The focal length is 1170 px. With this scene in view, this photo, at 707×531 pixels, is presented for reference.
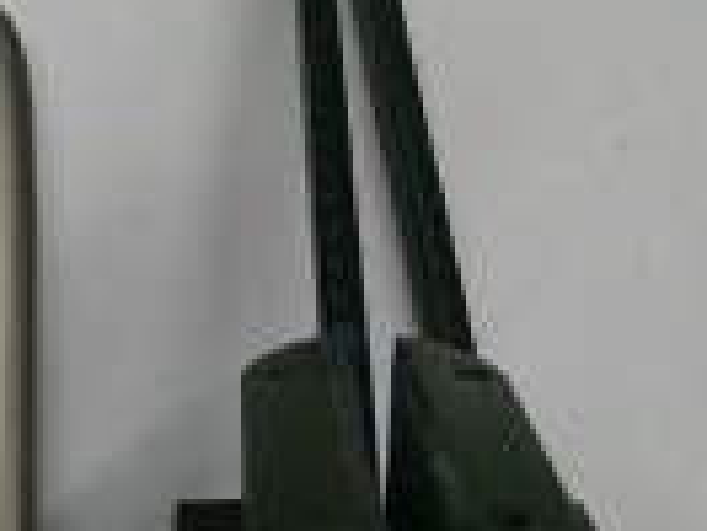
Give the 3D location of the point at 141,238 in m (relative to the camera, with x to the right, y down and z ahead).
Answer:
(-0.028, -0.003, 0.154)

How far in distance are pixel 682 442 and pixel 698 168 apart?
0.151ft

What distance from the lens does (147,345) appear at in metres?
0.145

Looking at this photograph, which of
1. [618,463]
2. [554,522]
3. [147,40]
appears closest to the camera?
[554,522]

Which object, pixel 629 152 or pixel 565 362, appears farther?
pixel 629 152

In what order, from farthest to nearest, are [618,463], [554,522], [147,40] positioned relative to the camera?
[147,40] → [618,463] → [554,522]

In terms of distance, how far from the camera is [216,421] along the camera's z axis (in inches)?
5.54

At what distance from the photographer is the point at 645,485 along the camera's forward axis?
5.73 inches

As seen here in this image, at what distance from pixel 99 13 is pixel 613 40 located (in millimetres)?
80

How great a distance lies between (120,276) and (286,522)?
81 millimetres

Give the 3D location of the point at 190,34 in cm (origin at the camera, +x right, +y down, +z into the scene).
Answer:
(-2.5, -3.4, 17.6)

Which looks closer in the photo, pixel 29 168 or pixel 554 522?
pixel 554 522

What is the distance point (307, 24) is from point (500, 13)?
33mm

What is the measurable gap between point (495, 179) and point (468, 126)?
0.033ft

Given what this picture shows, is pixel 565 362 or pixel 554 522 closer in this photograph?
pixel 554 522

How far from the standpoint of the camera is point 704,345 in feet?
0.521

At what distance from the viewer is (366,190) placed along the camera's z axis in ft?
0.539

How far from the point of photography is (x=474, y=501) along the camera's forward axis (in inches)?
3.02

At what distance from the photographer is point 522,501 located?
7.7cm

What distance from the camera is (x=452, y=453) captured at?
83mm

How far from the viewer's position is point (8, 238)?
0.145m

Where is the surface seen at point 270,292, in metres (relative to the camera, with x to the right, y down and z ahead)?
(-0.011, 0.004, 0.152)
